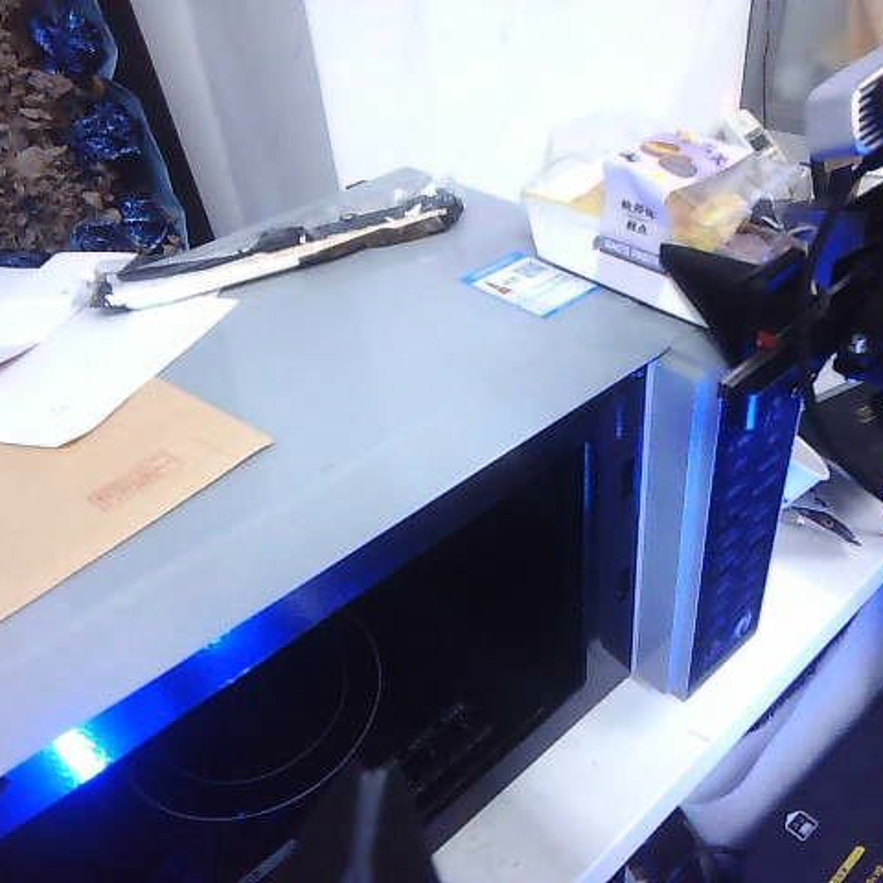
TCP to the flat brown envelope at (15, 499) along tool axis: 21.3cm
sideways alignment to the flat brown envelope at (15, 499): left 16.6cm
